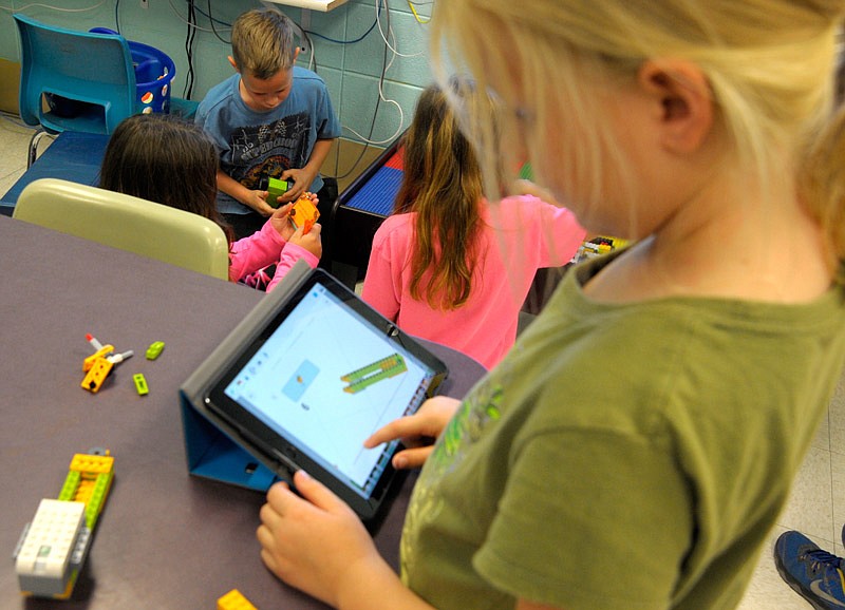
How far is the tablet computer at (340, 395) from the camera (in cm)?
68.5
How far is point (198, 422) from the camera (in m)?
0.66
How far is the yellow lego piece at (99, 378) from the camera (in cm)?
75.0
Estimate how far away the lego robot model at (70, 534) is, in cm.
56.0
